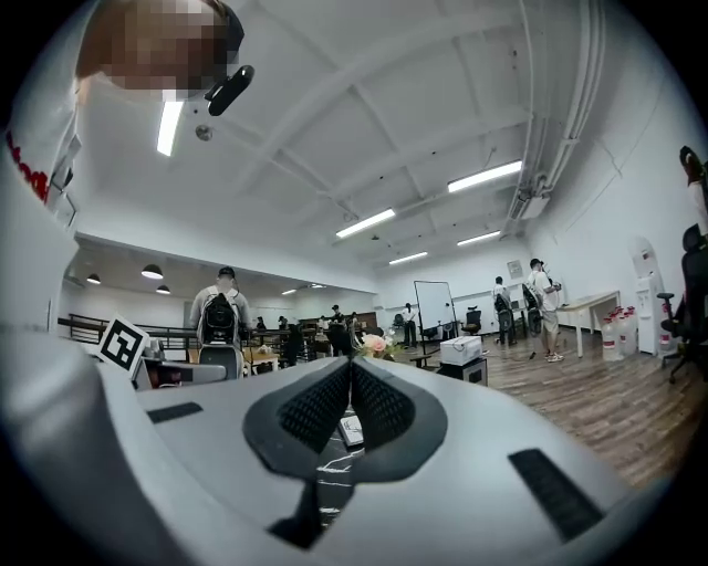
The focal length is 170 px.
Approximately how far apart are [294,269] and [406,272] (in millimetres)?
3994

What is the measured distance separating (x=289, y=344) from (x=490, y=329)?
5.835 m

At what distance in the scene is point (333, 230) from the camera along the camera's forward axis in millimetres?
4406

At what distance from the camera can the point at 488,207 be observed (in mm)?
3469

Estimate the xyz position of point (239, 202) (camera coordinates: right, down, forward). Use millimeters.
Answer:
(-2363, -1521, 2867)

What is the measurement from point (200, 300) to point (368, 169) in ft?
10.126

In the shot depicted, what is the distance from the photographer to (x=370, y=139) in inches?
87.02

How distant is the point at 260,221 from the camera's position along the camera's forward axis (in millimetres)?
3216

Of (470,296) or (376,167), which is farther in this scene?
(470,296)

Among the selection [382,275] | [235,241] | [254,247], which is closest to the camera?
[235,241]

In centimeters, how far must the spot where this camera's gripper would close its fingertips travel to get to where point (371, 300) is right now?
614.1

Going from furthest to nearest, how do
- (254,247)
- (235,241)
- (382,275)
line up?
(382,275), (254,247), (235,241)

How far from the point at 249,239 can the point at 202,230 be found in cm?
89.9

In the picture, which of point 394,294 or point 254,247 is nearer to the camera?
point 254,247

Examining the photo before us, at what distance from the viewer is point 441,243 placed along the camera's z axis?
195.82 inches

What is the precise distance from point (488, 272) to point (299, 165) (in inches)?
237.18

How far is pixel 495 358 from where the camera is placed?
2481 mm

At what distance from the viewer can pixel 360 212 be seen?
3.855 meters

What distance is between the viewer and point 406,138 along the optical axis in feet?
7.030

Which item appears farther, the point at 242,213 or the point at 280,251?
the point at 280,251

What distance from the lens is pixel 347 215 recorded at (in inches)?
132.62

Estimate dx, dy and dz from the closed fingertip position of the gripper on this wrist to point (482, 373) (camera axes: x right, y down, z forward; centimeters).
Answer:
(145.9, 103.9, 134.4)

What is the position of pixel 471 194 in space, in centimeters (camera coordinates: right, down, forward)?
(251.5, -177.4, 292.1)

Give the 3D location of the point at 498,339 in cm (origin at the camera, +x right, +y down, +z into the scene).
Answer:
(391.3, 172.4, 353.6)

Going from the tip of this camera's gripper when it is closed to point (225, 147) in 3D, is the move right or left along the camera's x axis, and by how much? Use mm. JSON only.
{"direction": "left", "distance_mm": 2026}

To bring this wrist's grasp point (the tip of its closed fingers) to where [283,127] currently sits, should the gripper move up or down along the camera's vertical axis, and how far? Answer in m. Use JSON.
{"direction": "up", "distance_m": 2.175}

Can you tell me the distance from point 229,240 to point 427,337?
608.0cm
